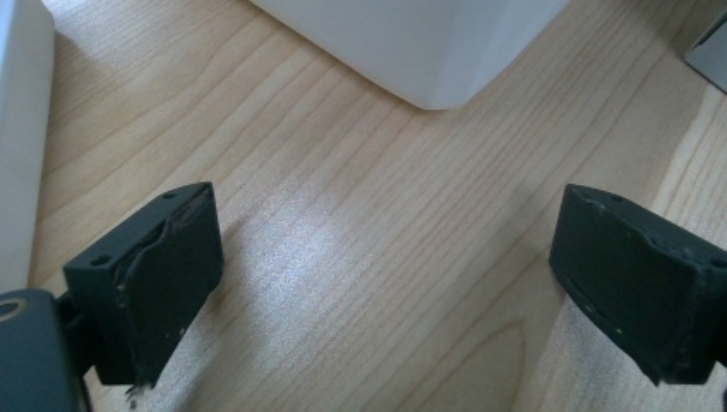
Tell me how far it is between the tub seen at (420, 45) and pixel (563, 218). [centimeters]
~5.6 centimeters

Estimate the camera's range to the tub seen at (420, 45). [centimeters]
~9.7 centimeters

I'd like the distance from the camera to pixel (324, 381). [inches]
~3.6 inches

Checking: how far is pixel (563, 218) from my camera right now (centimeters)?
~8.6 centimeters

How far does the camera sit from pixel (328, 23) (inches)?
~4.5 inches

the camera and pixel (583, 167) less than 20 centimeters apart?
Yes

